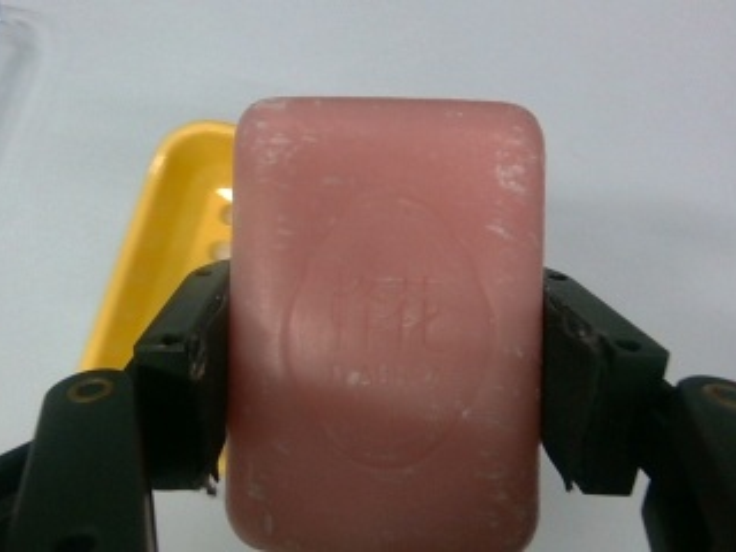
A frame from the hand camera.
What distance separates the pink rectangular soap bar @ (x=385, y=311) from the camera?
Approximately 7.2 cm.
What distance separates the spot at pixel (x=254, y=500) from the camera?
Approximately 7.3 cm.
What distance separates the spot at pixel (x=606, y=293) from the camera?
Approximately 22.4 cm.
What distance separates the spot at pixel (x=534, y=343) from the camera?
Approximately 7.6 cm.
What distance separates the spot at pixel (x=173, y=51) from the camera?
Approximately 24.8 cm.
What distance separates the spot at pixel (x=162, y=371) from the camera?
Approximately 6.3 cm.
